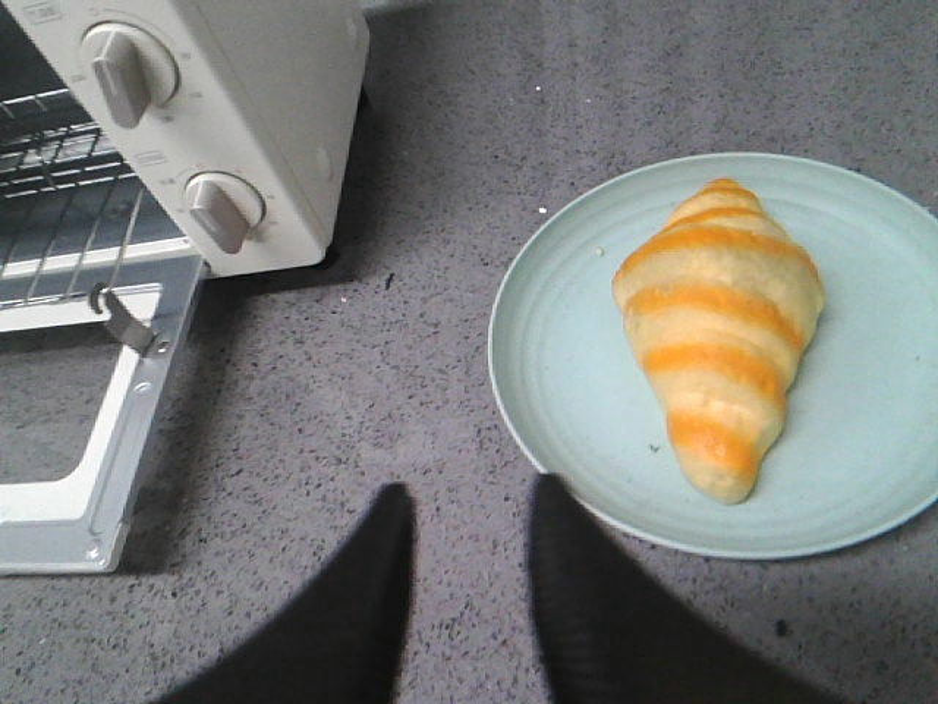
Prompt: Judging by the image, how wide do you think the bread near <718, 297> is?
Response: 77 mm, roughly.

Prompt: How much is the distance from the pale green plate near <852, 465> to the bread near <718, 297>?
Response: They're about 81 mm apart.

